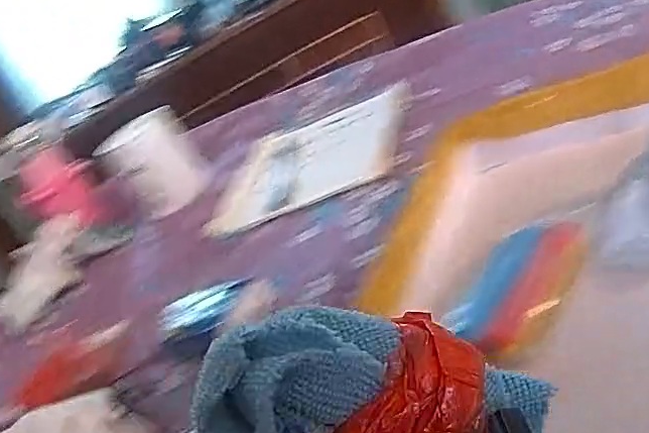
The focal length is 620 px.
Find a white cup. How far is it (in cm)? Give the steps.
Pixel: (148, 152)
Endpoints: (130, 185), (188, 138)
Apparent span = √((188 − 130)² + (185 − 138)²) = 75 px
Real span ≈ 8.7 cm
Depth = focal length × real span ÷ apparent span = 620 × 8.7 ÷ 75 = 71.9 cm
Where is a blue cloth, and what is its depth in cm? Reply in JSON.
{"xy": [282, 381], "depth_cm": 10.3}
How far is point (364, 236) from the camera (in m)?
0.442
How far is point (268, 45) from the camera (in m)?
1.275
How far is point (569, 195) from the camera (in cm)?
34.6
